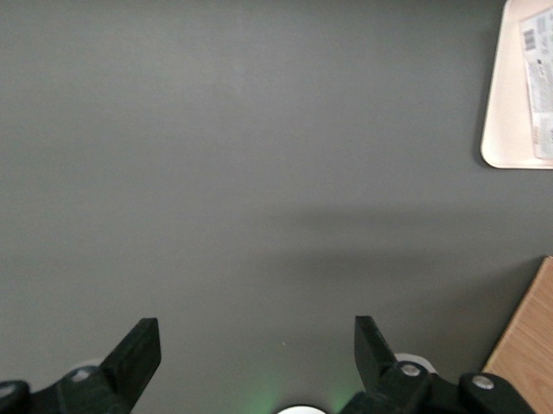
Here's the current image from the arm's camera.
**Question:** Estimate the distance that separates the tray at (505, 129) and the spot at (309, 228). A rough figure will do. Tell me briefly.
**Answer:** Around 36cm, point to point.

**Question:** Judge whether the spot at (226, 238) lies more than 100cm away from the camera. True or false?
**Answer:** False

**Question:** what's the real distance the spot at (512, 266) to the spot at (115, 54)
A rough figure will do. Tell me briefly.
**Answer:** It's about 76cm.

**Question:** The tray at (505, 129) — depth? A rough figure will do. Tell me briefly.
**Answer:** About 54cm from the camera.

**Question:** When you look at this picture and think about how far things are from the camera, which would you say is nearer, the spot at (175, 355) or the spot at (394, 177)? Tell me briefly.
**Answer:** The spot at (394, 177) is closer.

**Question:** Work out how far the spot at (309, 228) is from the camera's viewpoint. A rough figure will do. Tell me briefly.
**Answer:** Roughly 59cm.

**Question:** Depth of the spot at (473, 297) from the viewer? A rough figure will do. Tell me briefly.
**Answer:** Around 62cm.

